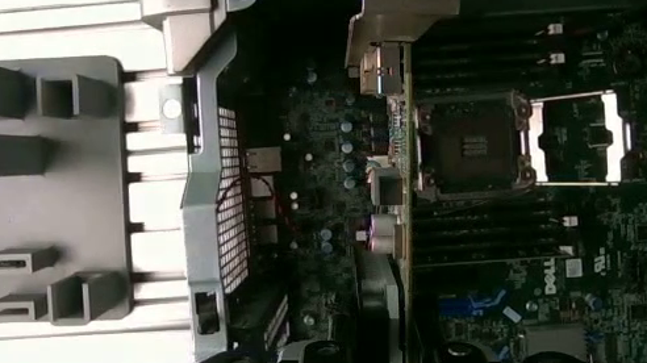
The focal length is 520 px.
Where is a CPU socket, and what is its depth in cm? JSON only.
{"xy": [474, 138], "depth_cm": 37.7}
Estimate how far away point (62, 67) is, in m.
0.402
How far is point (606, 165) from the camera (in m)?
0.334
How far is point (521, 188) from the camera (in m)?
0.376
